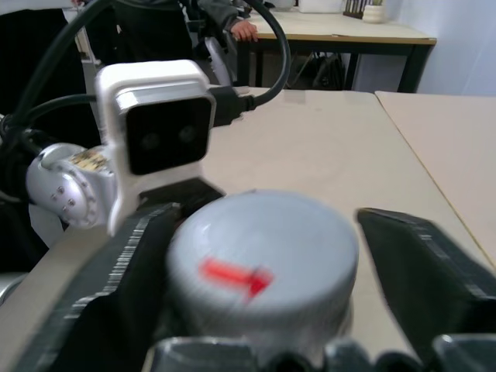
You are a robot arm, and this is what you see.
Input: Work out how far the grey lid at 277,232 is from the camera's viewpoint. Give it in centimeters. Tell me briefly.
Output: The range from the camera to the grey lid at 277,232 is 8.0 centimeters.
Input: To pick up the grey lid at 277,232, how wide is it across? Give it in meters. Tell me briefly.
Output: The grey lid at 277,232 is approximately 0.047 meters in width.
